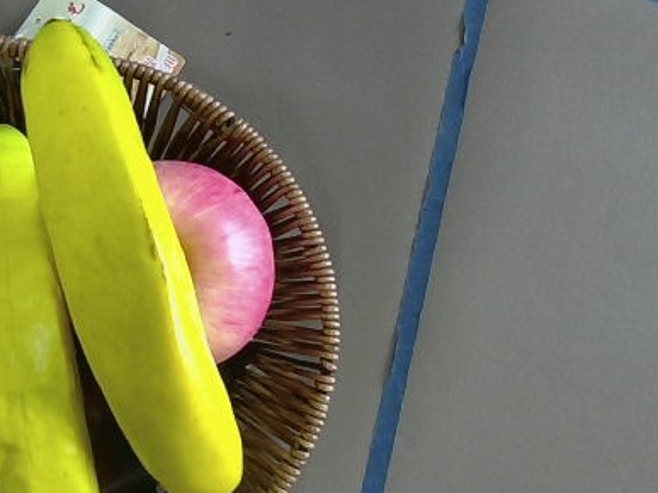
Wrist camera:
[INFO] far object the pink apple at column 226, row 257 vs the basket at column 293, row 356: The basket
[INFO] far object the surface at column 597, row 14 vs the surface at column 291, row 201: The surface at column 597, row 14
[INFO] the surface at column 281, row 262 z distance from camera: 33.1 cm
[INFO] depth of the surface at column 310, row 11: 36.4 cm
